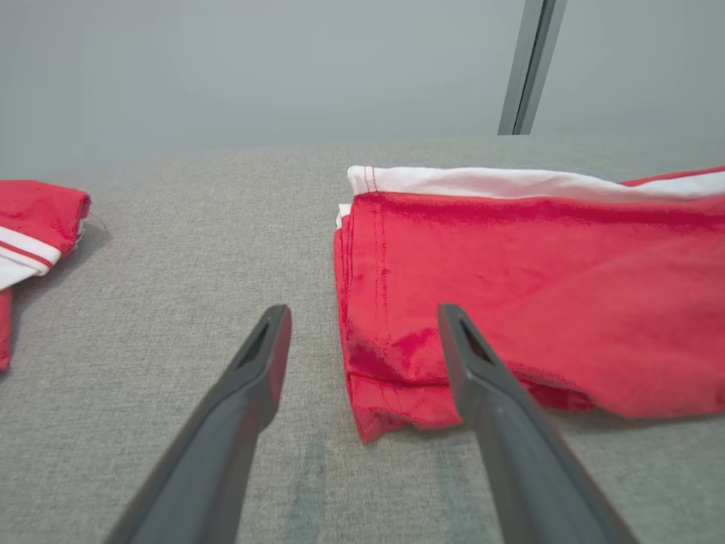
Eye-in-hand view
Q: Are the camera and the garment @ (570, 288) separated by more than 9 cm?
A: yes
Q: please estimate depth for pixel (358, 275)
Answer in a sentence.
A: I'd estimate 18.8 cm.
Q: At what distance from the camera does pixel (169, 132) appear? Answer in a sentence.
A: It's 64.1 cm away.
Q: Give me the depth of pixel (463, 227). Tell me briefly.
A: Around 21.7 cm.
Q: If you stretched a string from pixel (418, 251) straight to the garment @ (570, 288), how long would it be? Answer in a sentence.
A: It's about 7.8 cm.
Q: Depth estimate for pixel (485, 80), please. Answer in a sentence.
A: It's roughly 61.9 cm from the lens.
